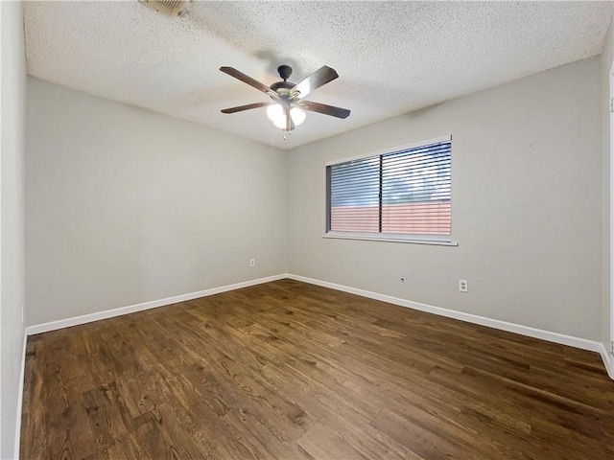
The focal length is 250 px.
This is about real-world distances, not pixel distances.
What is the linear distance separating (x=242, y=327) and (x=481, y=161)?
2967mm

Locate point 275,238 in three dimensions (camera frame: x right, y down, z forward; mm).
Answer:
(-566, 148, 4535)

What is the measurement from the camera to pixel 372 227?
355cm

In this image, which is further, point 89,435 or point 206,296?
point 206,296

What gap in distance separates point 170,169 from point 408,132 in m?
3.06

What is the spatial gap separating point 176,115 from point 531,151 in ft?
12.8

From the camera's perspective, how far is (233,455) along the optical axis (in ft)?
3.75

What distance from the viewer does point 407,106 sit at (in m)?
2.94

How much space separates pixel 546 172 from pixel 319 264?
2.93m

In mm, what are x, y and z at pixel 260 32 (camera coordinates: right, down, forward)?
(-328, -1397, 1763)

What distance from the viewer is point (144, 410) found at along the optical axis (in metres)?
1.41

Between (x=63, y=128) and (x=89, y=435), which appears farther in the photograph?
(x=63, y=128)

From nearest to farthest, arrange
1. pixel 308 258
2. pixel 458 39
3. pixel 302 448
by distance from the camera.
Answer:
pixel 302 448 < pixel 458 39 < pixel 308 258

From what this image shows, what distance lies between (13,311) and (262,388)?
54.4 inches

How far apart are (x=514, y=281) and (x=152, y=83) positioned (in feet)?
13.1

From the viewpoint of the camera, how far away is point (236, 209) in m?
3.96

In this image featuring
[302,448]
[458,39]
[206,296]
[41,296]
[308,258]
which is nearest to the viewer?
[302,448]

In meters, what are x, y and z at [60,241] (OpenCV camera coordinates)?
(-2.44, 0.11, 2.48)

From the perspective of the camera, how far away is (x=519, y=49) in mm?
1938

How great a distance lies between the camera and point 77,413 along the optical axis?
1.39m

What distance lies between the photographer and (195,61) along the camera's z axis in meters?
2.10

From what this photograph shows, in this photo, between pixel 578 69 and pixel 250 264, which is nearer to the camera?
pixel 578 69

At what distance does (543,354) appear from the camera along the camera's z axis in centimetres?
200
